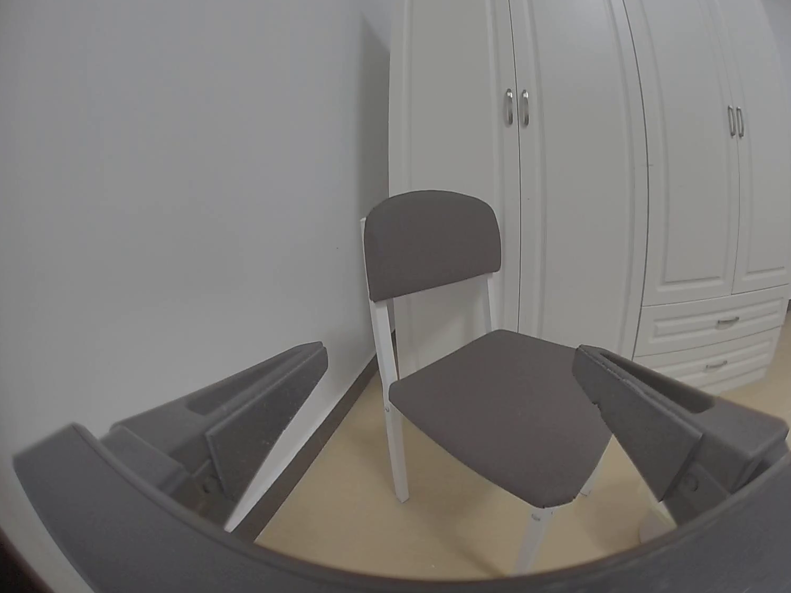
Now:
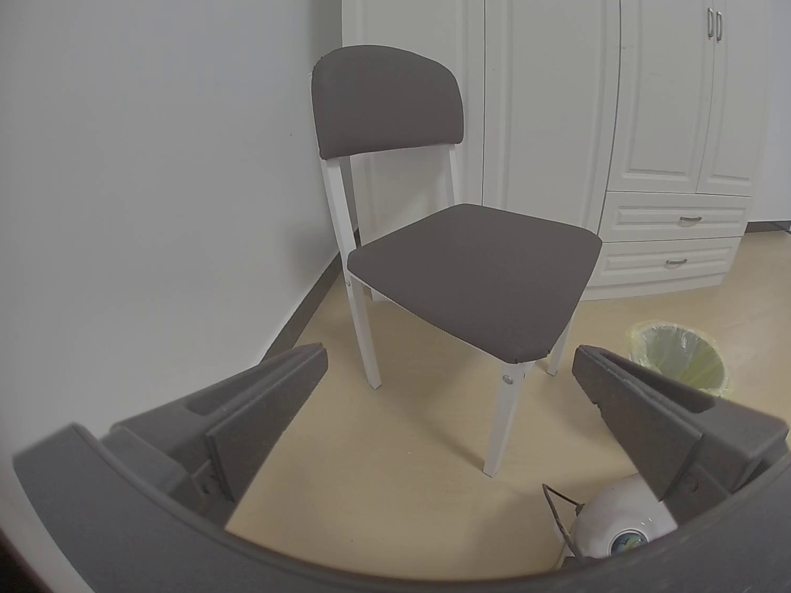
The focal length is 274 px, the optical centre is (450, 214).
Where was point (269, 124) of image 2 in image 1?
[318, 240]
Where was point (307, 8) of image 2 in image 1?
[356, 129]
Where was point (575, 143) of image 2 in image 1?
[608, 263]
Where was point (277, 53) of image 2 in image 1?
[328, 174]
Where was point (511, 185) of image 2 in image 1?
[547, 307]
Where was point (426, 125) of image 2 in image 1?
[466, 262]
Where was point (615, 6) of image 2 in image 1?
[639, 125]
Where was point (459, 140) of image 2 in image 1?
[497, 268]
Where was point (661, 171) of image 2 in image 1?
[696, 279]
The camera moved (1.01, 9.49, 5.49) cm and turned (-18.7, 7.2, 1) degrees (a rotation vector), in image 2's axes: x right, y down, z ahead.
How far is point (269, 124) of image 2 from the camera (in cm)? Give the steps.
Same point in image 1: (318, 240)
Lens distortion: too large to triangulate
Estimated depth ≈ 67.3 cm
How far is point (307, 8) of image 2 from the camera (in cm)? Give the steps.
Same point in image 1: (356, 129)
Lens distortion: too large to triangulate
Estimated depth ≈ 76.8 cm
